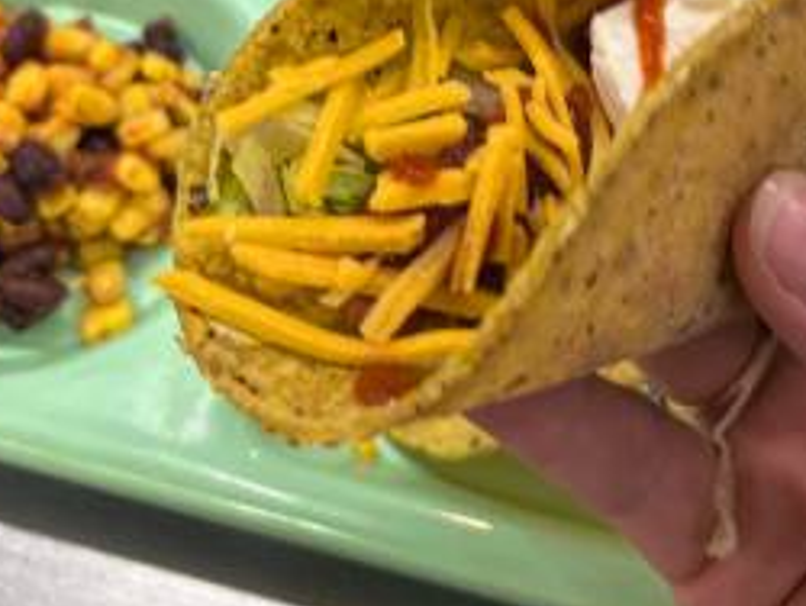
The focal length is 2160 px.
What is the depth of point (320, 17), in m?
0.36
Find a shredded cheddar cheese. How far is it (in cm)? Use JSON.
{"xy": [304, 330], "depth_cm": 34.7}
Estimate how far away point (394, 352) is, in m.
0.34
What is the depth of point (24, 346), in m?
0.47
